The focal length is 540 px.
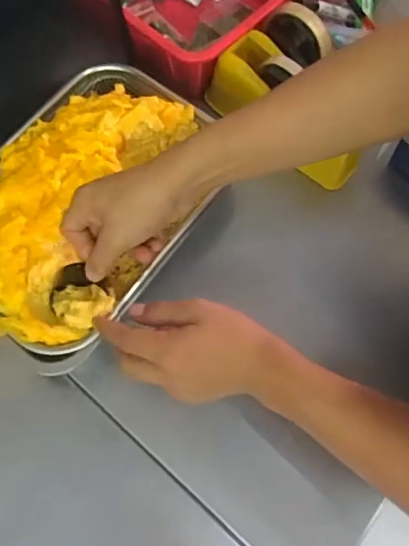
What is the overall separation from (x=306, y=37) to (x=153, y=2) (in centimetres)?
22.2

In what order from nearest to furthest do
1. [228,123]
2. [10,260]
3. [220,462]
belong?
[228,123], [10,260], [220,462]

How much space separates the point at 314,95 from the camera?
15.59 inches

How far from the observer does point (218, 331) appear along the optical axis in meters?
0.454

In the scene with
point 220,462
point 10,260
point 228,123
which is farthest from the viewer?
point 220,462

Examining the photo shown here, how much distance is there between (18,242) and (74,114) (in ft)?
0.478

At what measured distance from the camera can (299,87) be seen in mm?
397

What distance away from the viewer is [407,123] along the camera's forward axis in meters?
0.403

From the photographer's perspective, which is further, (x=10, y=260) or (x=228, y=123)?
(x=10, y=260)

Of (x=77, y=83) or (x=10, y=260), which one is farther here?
(x=77, y=83)

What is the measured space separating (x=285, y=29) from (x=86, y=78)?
245mm

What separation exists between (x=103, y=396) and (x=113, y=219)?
0.218 meters

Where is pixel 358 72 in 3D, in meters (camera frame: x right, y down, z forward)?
(0.115, -0.150, 0.383)

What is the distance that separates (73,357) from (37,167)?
0.184m

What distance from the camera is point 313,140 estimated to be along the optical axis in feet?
1.362

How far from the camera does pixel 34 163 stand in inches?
20.42

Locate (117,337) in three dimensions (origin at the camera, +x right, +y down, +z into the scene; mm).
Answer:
(-73, 51, 468)

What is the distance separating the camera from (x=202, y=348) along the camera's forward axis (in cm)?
45.0

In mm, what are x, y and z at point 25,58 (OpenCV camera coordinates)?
(-243, -295, 703)

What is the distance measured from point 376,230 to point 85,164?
37.2cm

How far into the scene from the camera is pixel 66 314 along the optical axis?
51.3cm

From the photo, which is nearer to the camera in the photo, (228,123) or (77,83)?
(228,123)

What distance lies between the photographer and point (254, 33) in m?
0.586
